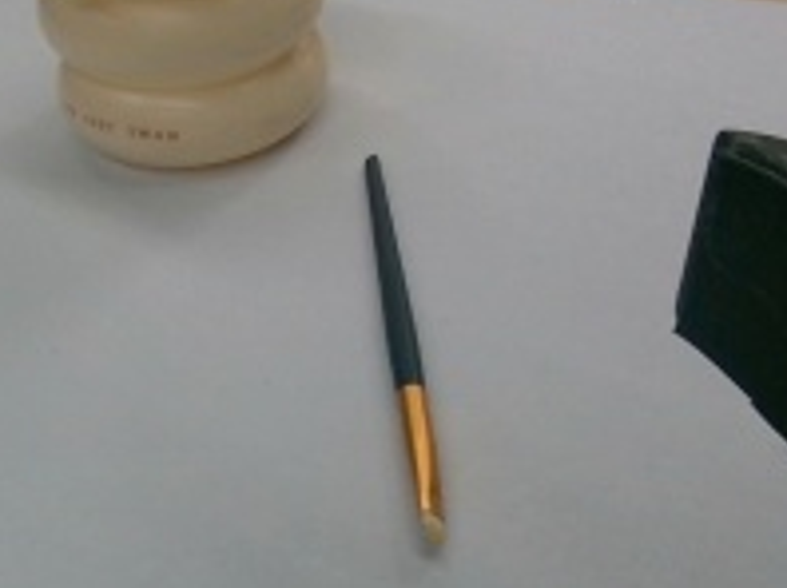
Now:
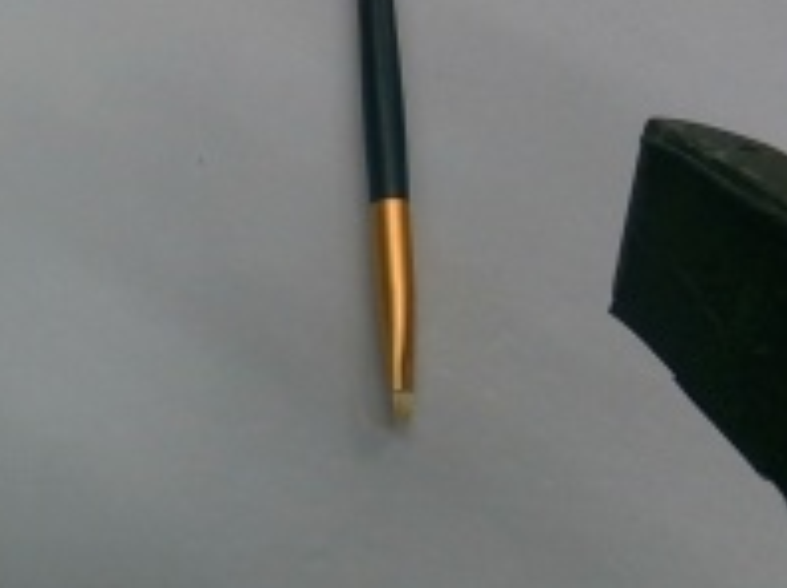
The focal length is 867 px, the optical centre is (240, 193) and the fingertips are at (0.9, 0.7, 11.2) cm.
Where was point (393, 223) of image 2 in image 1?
[414, 403]
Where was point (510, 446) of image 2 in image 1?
[541, 568]
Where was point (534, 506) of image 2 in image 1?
out of view
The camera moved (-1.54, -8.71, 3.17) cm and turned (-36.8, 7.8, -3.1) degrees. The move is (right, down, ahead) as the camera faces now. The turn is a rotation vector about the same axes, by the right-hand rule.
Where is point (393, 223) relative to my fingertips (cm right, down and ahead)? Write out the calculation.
Match in image 1: (414, 403)
Lens distortion: small
Corrected for the turn = (414, 403) rotated by (36.8, -7.8, 3.1) degrees = (300, -171)
Shift in y = -171 - 223 = -394 px
Pixels from centre = -171 - 193 = -364 px
Depth = (focal length * move down - pixels from centre * move ahead) / shift = (867 * (-8.71) - (-364) * 3.17) / (-394) = (-7551.57 - (-1153.88)) / (-394) = -6397.69 / (-394) = 16.2 cm
Right of the camera = (x - centre x) * depth / focal length = (393 - 240) * 16.2 / 867 = 2.9 cm
Down from the camera = (y - centre y) * depth / focal length = (223 - 193) * 16.2 / 867 = 0.6 cm
From the fingertips = (right, down, depth) - fingertips = (2.9, 0.6, 16.2) - (0.9, 0.7, 11.2) = (2.0, -0.1, 5.0) cm
Would closing now pinch that exact spot? no
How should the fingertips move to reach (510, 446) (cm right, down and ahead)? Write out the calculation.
Match in image 1: (541, 568)
Lens distortion: small
Corrected for the turn = (541, 568) rotated by (36.8, -7.8, 3.1) degrees = (393, -6)
Shift in y = -6 - 446 = -452 px
Pixels from centre = -6 - 193 = -199 px
Depth = (focal length * move down - pixels from centre * move ahead) / shift = (867 * (-8.71) - (-199) * 3.17) / (-452) = (-7551.57 - (-630.83)) / (-452) = -6920.74 / (-452) = 15.3 cm
Right of the camera = (x - centre x) * depth / focal length = (510 - 240) * 15.3 / 867 = 4.8 cm
Down from the camera = (y - centre y) * depth / focal length = (446 - 193) * 15.3 / 867 = 4.5 cm
From the fingertips = (right, down, depth) - fingertips = (4.8, 4.5, 15.3) - (0.9, 0.7, 11.2) = (3.9, 3.8, 4.1) cm
Would closing now pinch that exact spot? no
